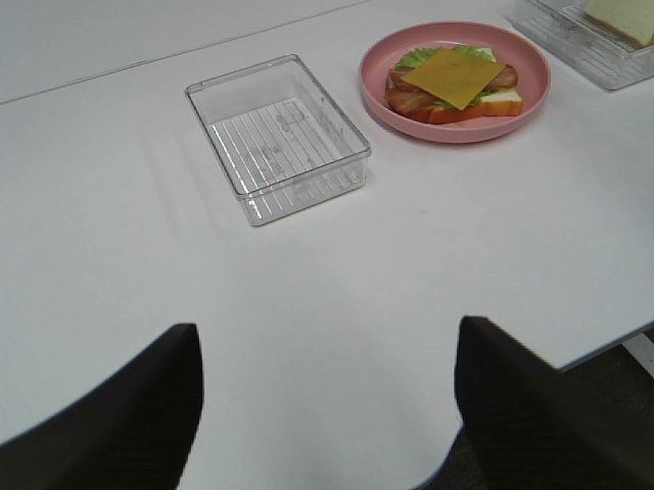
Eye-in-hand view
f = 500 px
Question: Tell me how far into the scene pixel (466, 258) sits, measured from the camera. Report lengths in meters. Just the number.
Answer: 0.437

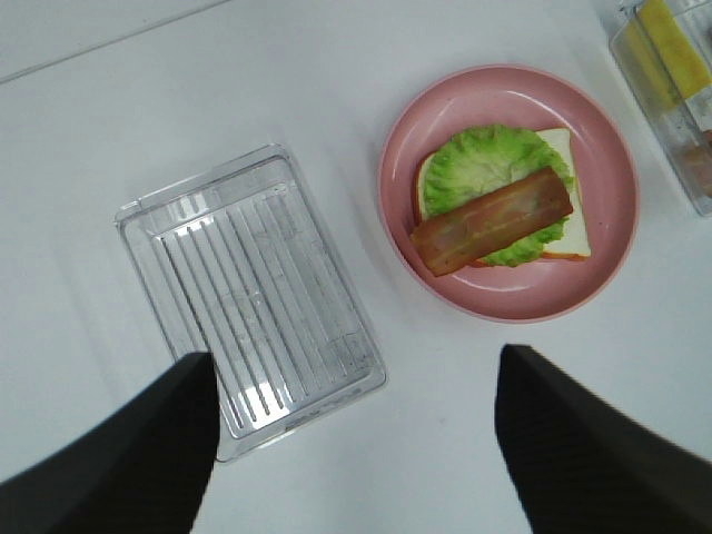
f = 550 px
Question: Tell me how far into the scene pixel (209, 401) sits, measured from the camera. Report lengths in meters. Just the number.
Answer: 0.112

